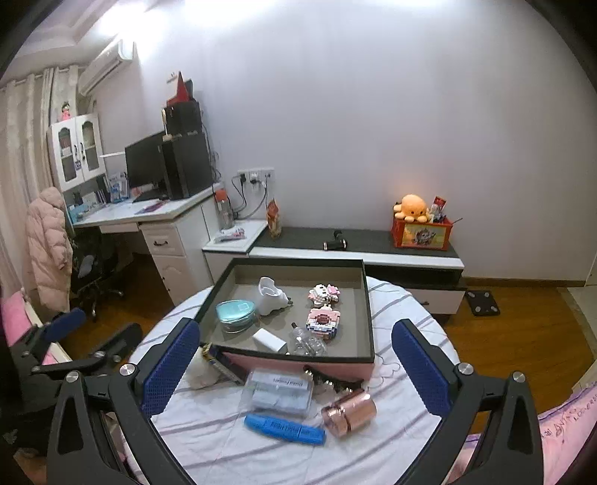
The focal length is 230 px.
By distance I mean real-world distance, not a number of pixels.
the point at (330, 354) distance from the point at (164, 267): 1243 millimeters
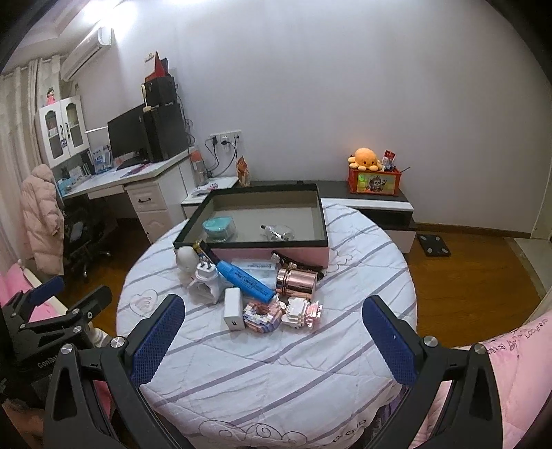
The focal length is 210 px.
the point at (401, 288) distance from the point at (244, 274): 255 millimeters
